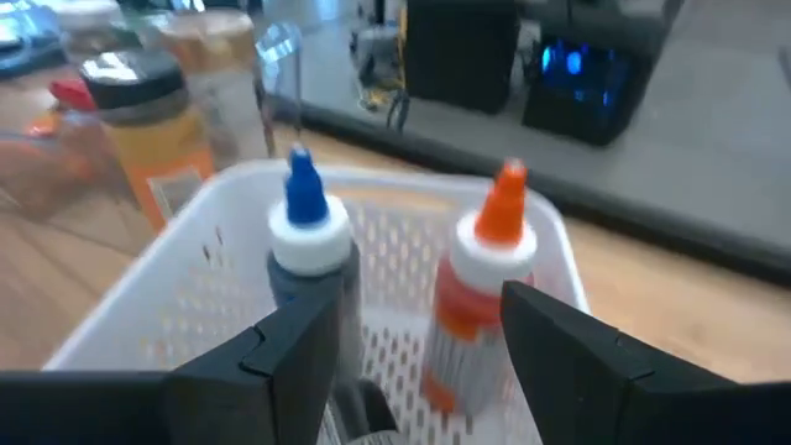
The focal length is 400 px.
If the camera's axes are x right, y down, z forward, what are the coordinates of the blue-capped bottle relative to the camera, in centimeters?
[-2.6, 1.0, 13.2]

